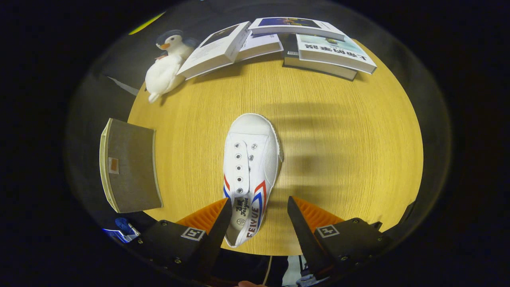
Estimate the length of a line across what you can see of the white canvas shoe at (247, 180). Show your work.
True span ≈ 7.2 cm
Edges: (224, 179), (274, 182)
Span in pixels = √((274 − 224)² + (182 − 179)²) = 50 px
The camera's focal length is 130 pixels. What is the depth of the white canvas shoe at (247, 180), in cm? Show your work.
Distance from the camera = focal length × true span ÷ span in pixels = 130 × 7.2 ÷ 50 = 18.7 cm
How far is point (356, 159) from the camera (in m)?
0.184
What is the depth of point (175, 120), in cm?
29.5
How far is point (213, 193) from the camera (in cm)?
24.2
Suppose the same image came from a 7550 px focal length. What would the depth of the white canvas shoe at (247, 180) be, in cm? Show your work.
Distance from the camera = focal length × true span ÷ span in pixels = 7550 × 7.2 ÷ 50 = 1087.2 cm
